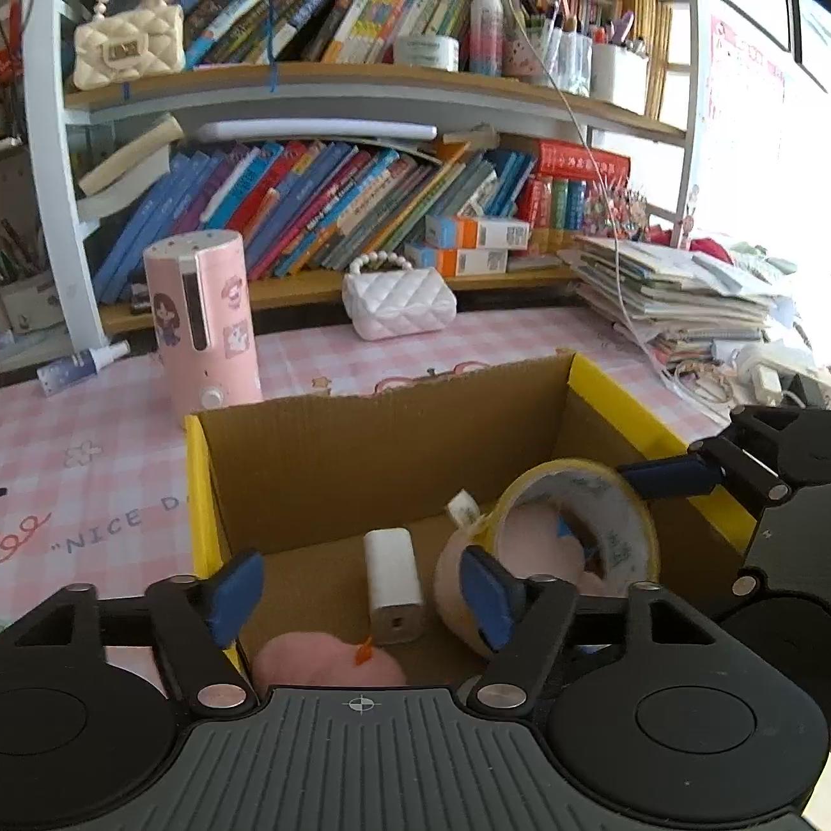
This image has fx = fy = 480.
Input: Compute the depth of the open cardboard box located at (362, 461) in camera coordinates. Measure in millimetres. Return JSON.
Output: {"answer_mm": 272}
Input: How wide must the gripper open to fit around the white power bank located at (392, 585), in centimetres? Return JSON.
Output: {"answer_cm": 2.7}
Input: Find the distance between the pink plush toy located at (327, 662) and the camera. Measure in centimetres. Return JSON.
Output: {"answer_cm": 19.1}
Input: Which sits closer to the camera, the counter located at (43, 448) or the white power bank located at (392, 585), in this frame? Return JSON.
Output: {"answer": "white power bank"}
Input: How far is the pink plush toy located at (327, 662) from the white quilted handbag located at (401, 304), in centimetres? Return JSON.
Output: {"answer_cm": 42.0}
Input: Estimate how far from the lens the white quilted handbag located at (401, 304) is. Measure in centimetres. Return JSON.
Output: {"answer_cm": 52.4}
